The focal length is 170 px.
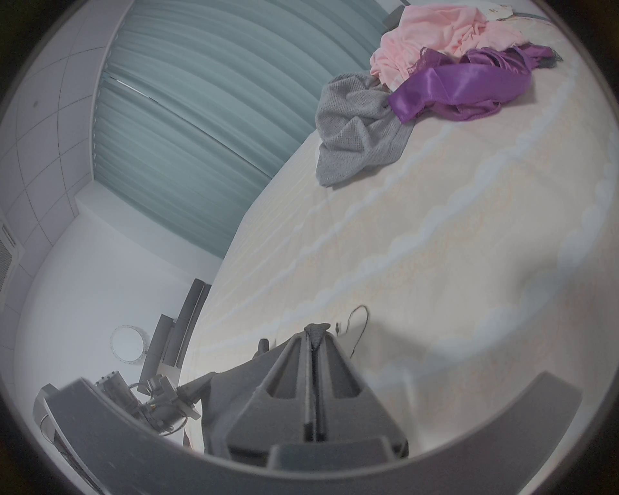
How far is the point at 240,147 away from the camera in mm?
1275

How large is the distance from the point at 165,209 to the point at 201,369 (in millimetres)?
2290

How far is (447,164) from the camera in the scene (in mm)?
107

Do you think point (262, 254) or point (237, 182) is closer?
point (262, 254)

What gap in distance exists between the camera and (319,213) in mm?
249

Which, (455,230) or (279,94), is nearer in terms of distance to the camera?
(455,230)

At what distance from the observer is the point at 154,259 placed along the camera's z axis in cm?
181.1

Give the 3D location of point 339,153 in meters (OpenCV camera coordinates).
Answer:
(0.042, -0.132, 0.213)

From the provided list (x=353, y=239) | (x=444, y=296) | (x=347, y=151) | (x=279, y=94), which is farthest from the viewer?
(x=279, y=94)

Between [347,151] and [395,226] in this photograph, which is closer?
[395,226]

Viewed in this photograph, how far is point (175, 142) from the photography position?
1.177 meters

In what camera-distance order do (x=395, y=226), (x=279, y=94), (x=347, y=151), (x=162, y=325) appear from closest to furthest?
(x=395, y=226)
(x=347, y=151)
(x=279, y=94)
(x=162, y=325)

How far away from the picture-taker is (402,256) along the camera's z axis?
0.363 ft

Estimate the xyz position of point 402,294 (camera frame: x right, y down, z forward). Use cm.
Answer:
(6.0, 3.0, 9.8)

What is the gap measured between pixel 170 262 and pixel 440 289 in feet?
8.731

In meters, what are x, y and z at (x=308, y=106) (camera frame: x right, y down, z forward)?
(-0.004, -1.077, 1.041)

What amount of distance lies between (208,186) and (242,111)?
0.852m

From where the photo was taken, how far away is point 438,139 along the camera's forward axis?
124 millimetres

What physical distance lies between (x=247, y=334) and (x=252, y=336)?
0.080 feet

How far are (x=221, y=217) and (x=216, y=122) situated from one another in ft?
3.527

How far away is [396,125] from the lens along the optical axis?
173mm

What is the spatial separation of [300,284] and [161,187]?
2.328 metres

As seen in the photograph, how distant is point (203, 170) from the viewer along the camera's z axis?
1.423 meters
